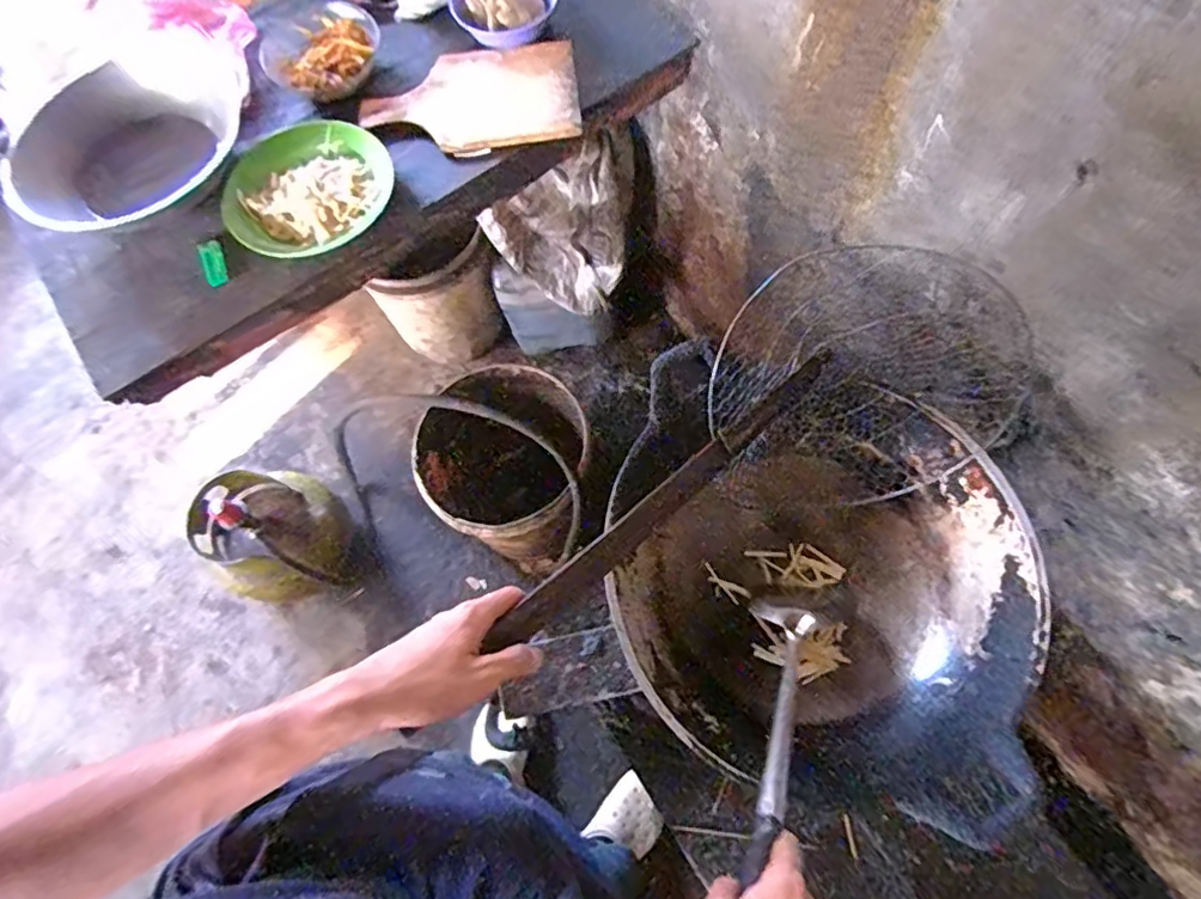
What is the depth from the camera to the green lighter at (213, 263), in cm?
86.2
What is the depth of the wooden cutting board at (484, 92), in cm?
91.2
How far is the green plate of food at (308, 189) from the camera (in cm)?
86.8
